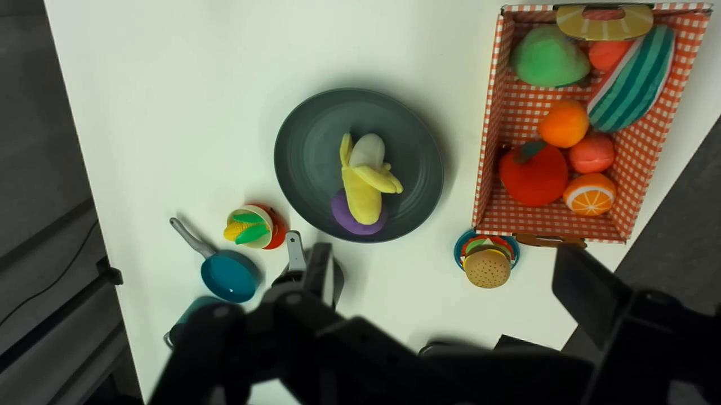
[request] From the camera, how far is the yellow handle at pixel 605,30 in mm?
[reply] 369
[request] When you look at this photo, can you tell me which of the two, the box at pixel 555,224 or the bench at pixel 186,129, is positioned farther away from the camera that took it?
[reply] bench
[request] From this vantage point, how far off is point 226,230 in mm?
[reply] 698
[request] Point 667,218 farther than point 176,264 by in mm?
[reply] 485
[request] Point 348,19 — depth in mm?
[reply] 532
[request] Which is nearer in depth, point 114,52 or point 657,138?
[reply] point 657,138
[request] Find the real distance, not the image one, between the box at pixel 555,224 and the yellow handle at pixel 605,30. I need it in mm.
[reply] 231
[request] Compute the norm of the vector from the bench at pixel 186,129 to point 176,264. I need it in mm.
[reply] 325
